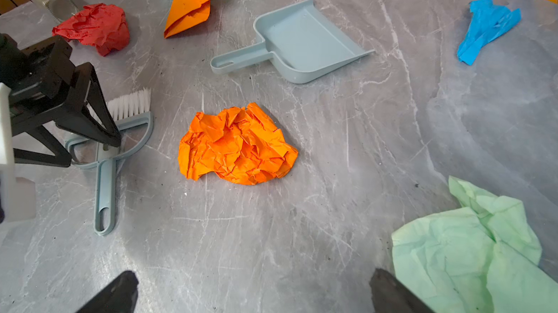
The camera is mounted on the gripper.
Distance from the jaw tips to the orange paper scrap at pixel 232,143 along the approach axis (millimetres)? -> 161
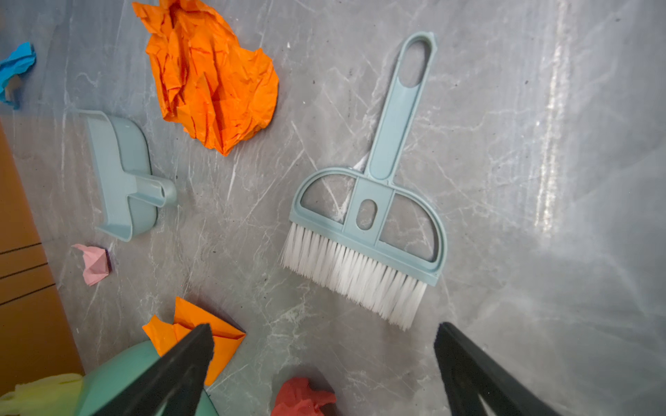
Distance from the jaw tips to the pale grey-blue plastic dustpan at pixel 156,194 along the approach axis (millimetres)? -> 125
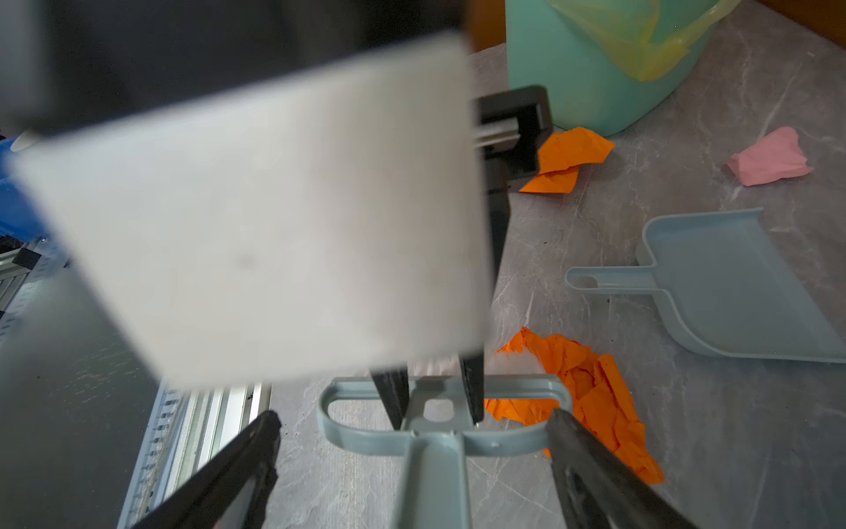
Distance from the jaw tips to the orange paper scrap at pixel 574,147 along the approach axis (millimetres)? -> 286
